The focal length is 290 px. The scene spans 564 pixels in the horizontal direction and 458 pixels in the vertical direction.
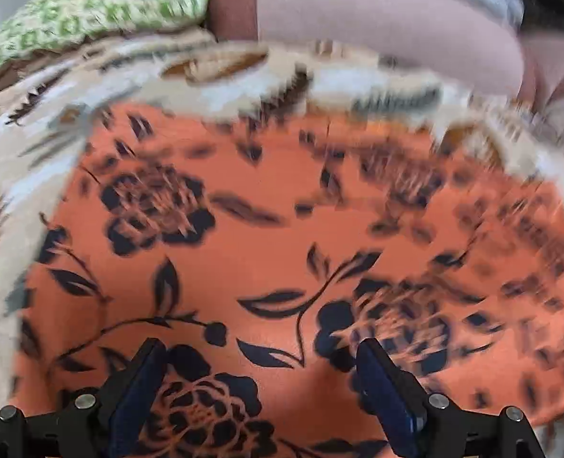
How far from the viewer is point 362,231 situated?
17.3cm

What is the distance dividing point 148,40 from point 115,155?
1.137ft

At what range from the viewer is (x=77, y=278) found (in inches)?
5.11

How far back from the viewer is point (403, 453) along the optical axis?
5.9cm

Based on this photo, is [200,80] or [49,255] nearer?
[49,255]

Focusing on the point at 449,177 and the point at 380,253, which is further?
the point at 449,177

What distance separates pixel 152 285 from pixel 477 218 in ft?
0.762

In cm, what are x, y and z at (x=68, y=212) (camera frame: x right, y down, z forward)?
(-13.4, -1.5, 15.0)

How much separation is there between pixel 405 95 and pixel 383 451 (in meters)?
0.413

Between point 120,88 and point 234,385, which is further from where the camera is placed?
point 120,88

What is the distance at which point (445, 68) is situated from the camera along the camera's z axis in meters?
0.482

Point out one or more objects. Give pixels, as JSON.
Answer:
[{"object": "pink bolster", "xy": [380, 18]}, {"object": "green checked pillow", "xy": [104, 4]}]

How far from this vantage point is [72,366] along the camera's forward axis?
10.6cm

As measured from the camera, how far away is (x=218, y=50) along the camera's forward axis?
0.396 metres

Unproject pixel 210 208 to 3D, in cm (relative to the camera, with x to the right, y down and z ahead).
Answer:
(-4.3, -1.3, 17.2)

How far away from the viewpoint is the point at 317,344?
0.129 m

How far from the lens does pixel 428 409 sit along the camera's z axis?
6.5 cm

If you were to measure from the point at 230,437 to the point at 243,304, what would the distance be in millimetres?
64
